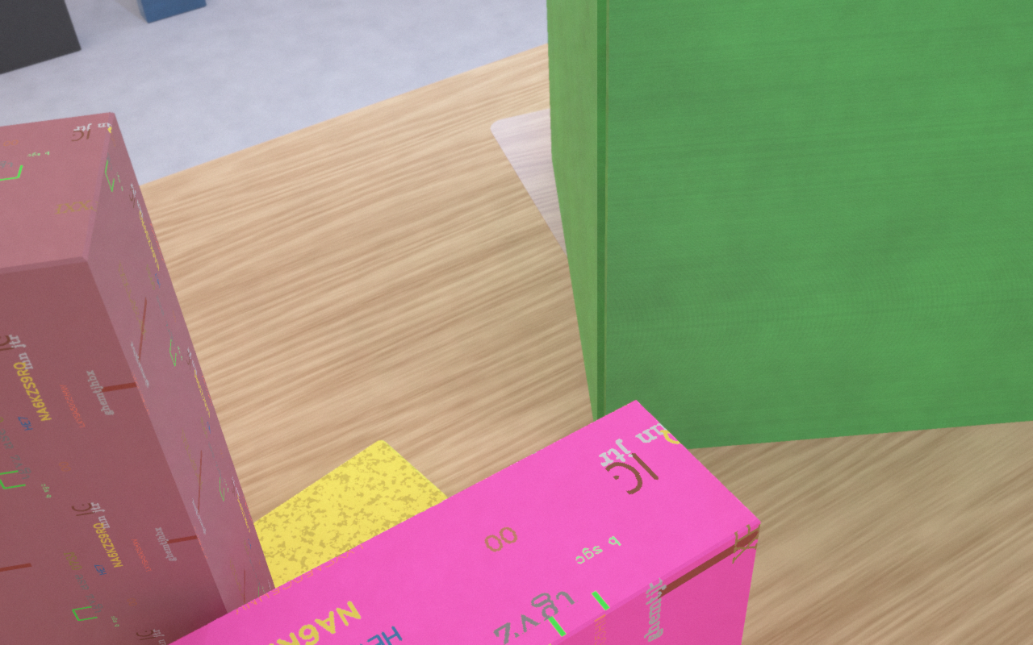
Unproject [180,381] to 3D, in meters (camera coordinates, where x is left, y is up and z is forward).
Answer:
(0.086, -0.015, 0.285)

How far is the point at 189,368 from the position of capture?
29.9 cm

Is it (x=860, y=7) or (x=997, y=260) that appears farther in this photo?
(x=997, y=260)

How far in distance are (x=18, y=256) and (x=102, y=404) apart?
0.131 ft

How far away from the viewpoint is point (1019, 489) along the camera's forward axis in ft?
1.798

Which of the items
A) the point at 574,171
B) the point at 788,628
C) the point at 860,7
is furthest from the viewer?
the point at 574,171

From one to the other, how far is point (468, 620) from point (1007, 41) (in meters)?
0.310

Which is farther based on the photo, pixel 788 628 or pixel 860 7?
pixel 788 628

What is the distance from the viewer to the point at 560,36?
0.609m

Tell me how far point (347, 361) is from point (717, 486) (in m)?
0.364

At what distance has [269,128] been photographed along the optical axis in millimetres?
2030

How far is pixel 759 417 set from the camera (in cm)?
56.4

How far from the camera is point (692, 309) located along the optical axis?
1.678 feet

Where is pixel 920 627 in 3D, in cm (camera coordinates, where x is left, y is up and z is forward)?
(-18.0, -13.6, 49.4)

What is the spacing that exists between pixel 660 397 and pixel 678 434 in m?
0.031

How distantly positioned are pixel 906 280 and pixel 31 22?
2122 mm

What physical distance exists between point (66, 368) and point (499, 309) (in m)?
0.441

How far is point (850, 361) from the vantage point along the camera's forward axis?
0.542m

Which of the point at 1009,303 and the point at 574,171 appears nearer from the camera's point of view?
the point at 1009,303

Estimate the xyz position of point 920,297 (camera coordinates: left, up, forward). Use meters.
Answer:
(-0.188, 0.011, 0.516)

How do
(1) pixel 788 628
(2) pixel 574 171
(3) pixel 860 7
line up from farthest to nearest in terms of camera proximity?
(2) pixel 574 171 → (1) pixel 788 628 → (3) pixel 860 7

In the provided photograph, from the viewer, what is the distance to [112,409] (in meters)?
0.244

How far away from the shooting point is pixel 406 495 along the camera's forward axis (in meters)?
0.526
